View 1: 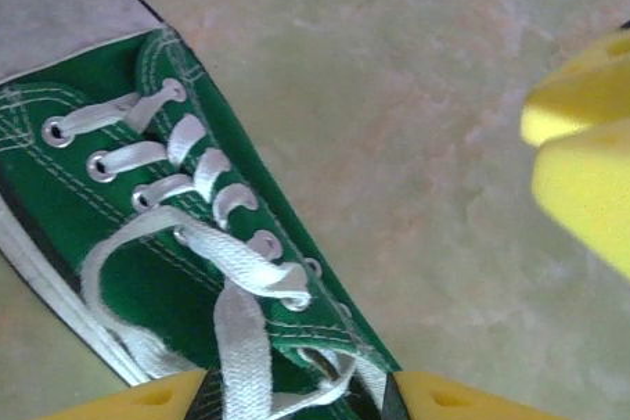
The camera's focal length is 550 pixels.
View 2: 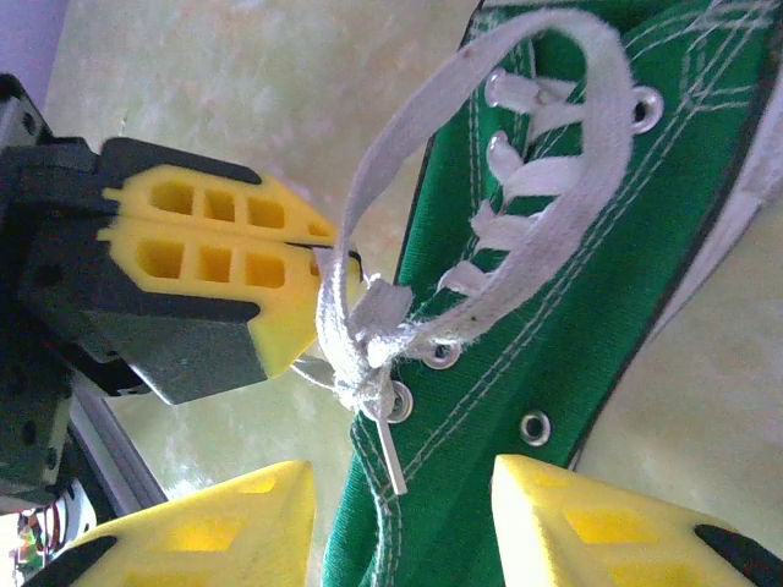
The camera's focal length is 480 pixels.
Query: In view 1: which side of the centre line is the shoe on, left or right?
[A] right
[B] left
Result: [B] left
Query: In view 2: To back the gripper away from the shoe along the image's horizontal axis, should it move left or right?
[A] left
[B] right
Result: [A] left
